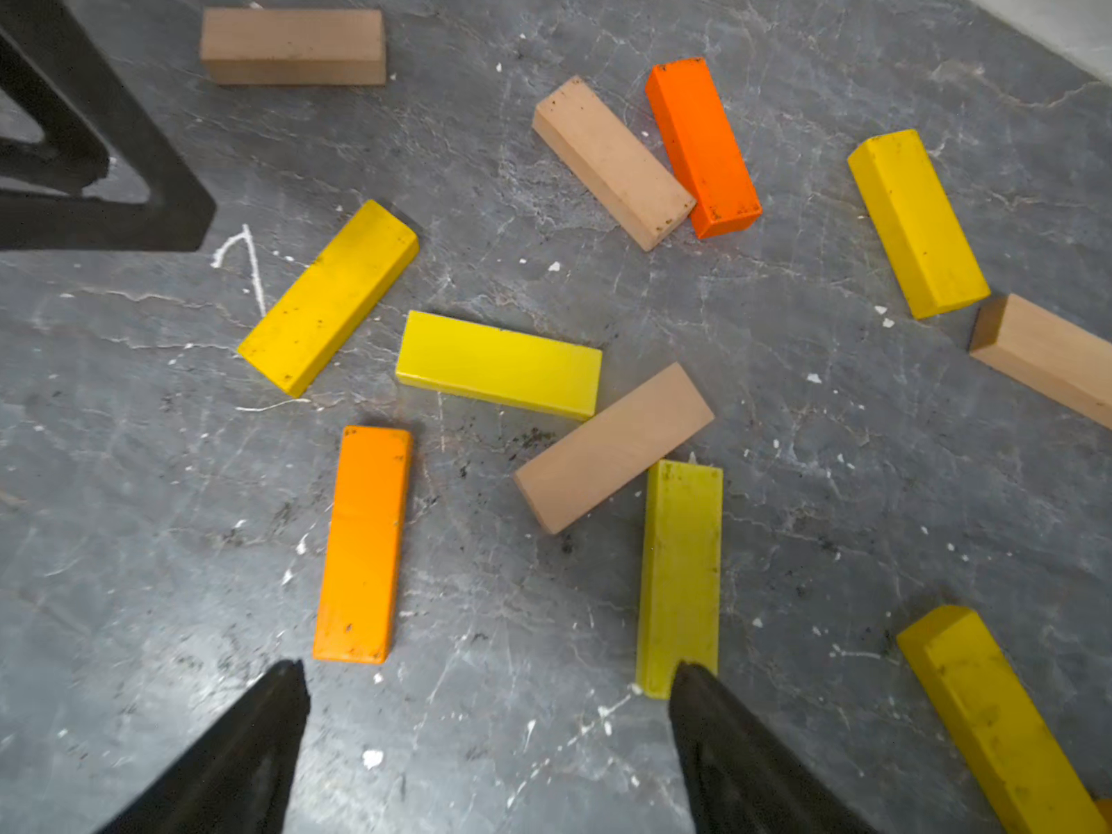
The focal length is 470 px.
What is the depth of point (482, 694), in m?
0.195
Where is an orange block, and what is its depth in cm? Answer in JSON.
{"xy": [363, 546], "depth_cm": 19.0}
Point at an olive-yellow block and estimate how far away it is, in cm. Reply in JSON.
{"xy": [682, 569], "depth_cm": 19.5}
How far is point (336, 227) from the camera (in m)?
0.233
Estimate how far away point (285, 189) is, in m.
0.236
